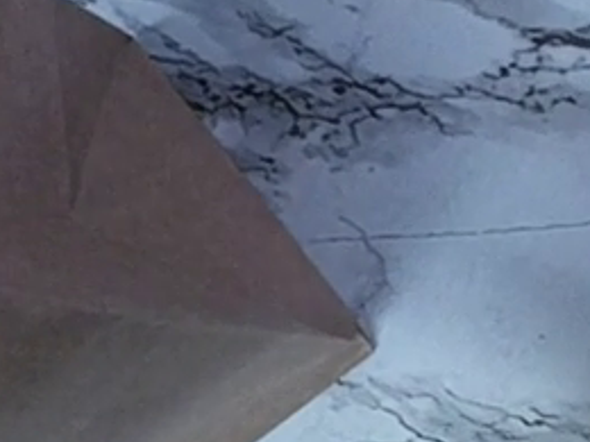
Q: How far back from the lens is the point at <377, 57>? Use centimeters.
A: Measured from the camera, the point at <377, 57> is 20.9 cm away.
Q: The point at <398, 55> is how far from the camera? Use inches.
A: The estimated depth of the point at <398, 55> from the camera is 8.2 in.
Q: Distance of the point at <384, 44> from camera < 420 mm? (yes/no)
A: Yes
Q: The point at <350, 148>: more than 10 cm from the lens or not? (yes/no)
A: Yes
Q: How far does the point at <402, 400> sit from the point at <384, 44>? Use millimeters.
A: The distance separating the point at <384, 44> and the point at <402, 400> is roughly 94 mm.
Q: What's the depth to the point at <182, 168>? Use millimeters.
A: The camera is separated from the point at <182, 168> by 168 mm.
